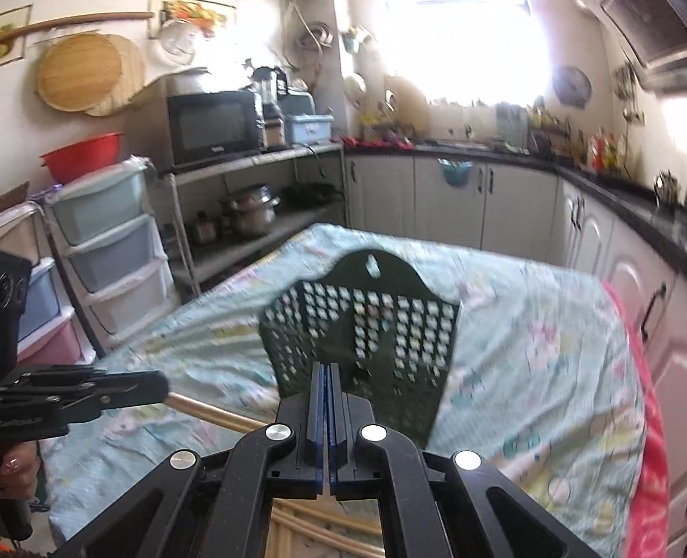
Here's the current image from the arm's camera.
Say which is more distant from the camera: the spot at [335, 179] or the spot at [284, 309].

spot at [335, 179]

What's the difference between how far the spot at [542, 208] is and how far the spot at [143, 293] is from the camera? [m]

0.52

So how far away from us is the spot at [360, 182] in this picture? [m]

1.80

I'm wondering how far the spot at [308, 123] is from the spot at [143, 293]. [m]

1.19

What's the depth to the spot at [308, 123]? [m]

1.48

For this image, determine the depth of the spot at [295, 56]. [m]

1.65

